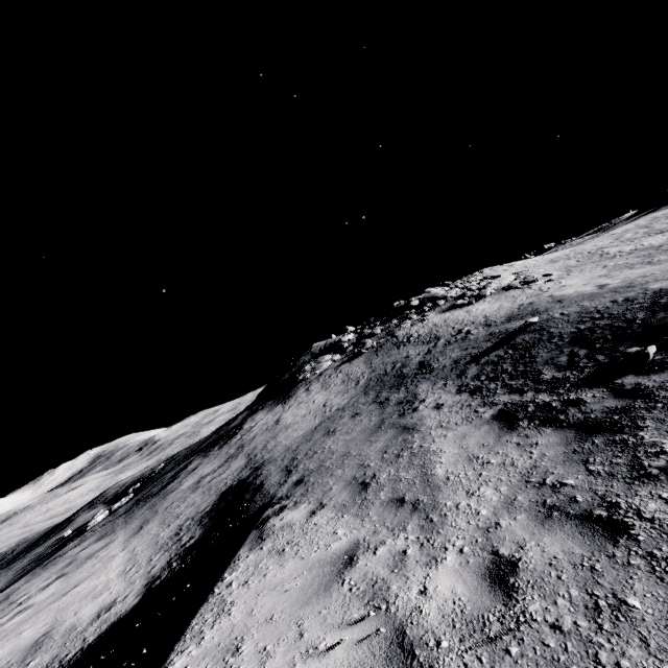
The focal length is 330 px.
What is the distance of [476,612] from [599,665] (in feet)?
3.09

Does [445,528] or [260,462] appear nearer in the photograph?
[445,528]

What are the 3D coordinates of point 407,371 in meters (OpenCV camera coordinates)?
(3.18, 1.60, 14.44)

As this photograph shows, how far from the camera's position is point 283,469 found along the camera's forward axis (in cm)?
1052

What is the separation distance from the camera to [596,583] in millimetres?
2586

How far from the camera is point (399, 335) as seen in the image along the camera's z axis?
21.1m

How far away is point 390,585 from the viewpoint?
3.50 meters

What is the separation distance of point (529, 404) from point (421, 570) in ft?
14.6

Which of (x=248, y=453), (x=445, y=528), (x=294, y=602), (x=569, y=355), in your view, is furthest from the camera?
(x=248, y=453)

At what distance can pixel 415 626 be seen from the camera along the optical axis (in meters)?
2.87

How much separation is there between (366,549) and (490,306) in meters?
17.3

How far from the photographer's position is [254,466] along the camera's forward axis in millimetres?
12539

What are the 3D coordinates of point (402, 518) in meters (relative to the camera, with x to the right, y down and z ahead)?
(0.99, 2.68, 4.86)

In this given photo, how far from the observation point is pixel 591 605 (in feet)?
8.00

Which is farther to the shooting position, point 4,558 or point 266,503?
point 4,558

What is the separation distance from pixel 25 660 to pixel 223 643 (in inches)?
277

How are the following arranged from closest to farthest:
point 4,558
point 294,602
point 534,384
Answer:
point 294,602 → point 534,384 → point 4,558

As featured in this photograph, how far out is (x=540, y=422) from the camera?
5.82m

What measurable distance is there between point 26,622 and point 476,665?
1100 centimetres

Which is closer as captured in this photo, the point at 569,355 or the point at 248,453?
the point at 569,355

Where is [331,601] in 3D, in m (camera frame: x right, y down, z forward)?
(-0.03, 2.84, 3.55)

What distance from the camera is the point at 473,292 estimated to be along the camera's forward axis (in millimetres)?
22219

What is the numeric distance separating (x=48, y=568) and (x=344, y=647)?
13419mm
